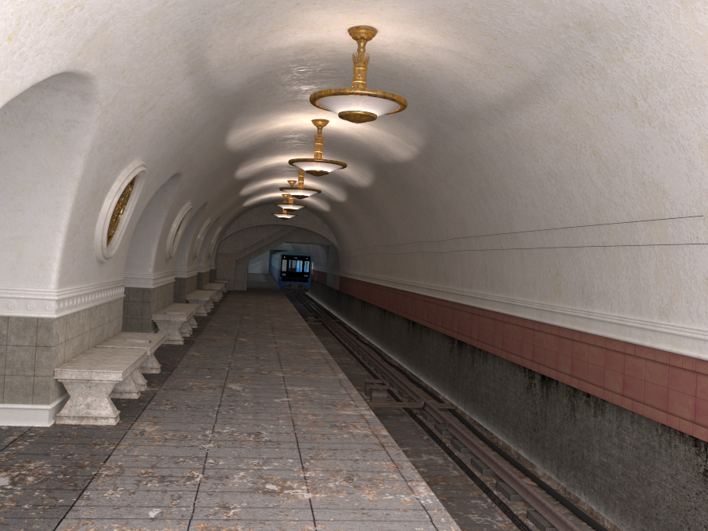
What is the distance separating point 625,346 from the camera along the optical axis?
7.29m

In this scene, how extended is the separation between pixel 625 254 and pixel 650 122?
5.63 ft

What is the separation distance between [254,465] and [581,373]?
4.36 m

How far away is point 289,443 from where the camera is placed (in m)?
6.27

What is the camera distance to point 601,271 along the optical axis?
7.75 metres

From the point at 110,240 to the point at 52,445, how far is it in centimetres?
307

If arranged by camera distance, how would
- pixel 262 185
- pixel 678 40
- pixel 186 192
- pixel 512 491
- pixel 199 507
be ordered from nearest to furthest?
pixel 199 507 → pixel 678 40 → pixel 512 491 → pixel 186 192 → pixel 262 185

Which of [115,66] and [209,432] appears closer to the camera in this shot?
[115,66]

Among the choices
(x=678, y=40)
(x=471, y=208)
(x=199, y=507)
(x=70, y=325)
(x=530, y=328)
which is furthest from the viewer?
(x=471, y=208)

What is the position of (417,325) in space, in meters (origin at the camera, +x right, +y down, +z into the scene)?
(1.52, 1.43, 17.00)

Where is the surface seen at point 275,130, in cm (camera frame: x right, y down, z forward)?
(-140, -241, 1258)

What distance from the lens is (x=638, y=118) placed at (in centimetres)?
602

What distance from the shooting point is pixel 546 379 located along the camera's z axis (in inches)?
371

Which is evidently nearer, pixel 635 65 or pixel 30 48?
pixel 30 48

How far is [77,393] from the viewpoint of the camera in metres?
6.53

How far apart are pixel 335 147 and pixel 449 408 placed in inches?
225

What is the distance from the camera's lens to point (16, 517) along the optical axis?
4.21m

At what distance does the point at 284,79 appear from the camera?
8.91m

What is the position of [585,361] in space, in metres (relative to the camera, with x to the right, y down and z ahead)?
(2.66, 1.10, 8.16)

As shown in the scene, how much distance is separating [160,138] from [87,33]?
376 centimetres

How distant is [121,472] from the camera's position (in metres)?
5.18

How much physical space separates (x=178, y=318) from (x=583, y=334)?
7142 mm

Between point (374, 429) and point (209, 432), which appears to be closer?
point (209, 432)
